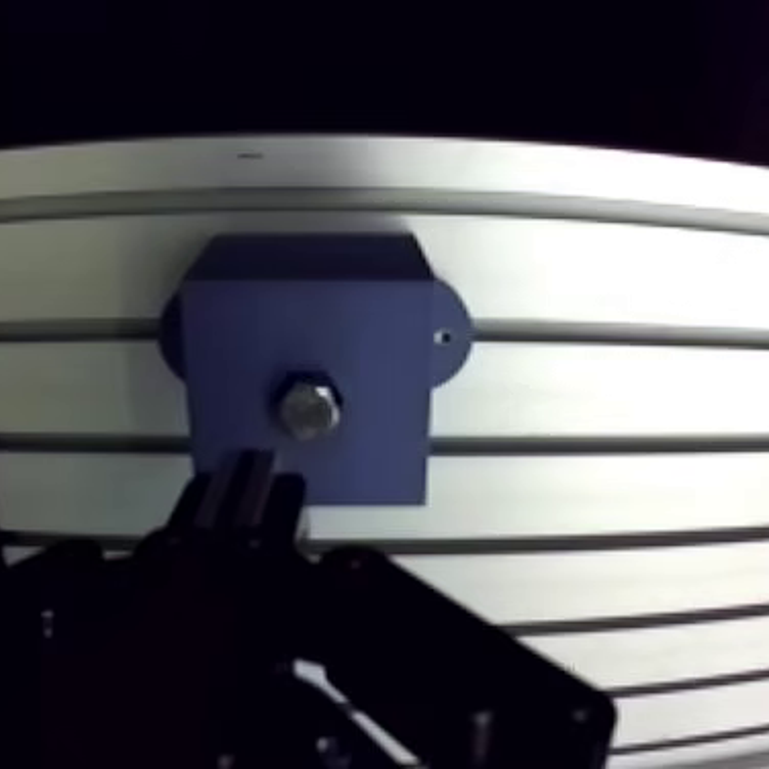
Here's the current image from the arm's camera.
the metal bolt located at (307, 403) real width - 1.8 centimetres
camera-to-metal bolt located at (307, 403) distance - 22.8 centimetres
